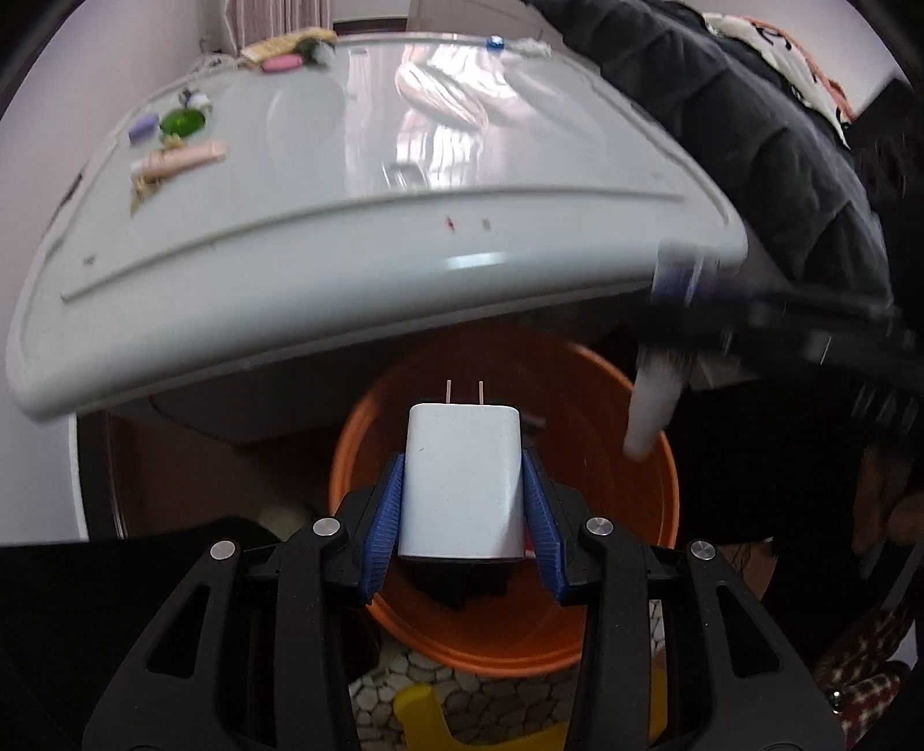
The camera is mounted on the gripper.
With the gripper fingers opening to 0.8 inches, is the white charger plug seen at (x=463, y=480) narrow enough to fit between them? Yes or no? no
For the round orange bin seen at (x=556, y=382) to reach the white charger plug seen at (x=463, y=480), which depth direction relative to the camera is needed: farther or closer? closer
